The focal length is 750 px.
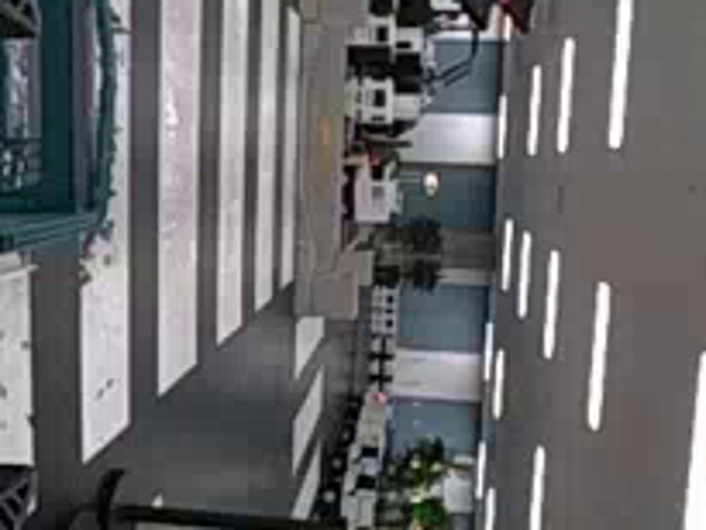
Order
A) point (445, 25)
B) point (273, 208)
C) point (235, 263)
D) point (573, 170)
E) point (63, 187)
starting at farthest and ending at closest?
point (445, 25) > point (573, 170) > point (273, 208) > point (235, 263) > point (63, 187)

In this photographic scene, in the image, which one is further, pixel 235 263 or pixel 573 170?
pixel 573 170

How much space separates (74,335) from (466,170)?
11.873 metres

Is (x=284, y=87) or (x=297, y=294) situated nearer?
(x=284, y=87)

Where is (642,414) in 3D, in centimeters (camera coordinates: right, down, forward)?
(197.4, 102.4, 521.9)

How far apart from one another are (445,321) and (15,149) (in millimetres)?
13808

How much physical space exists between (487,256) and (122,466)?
11538mm

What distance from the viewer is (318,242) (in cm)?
699.3

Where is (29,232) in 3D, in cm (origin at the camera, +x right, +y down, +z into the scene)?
(-16.8, -1.7, 37.8)

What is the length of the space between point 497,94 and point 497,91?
0.061 m

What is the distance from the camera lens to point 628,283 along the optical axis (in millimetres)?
5756

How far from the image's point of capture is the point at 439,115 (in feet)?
44.979

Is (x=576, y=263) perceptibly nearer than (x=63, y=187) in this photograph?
No

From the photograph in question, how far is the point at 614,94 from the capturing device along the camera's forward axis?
249.72 inches

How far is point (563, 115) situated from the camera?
857.6 cm

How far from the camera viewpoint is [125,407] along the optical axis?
2851 mm

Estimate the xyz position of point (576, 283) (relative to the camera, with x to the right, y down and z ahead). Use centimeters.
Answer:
(217.9, 18.1, 742.0)

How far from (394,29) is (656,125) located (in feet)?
15.042

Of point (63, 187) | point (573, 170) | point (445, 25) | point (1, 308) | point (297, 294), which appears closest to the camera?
point (63, 187)

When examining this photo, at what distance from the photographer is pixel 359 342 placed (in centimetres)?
1350.3

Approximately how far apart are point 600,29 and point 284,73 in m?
3.194

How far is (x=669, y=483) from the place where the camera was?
460.3cm

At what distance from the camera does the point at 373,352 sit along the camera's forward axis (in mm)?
14186
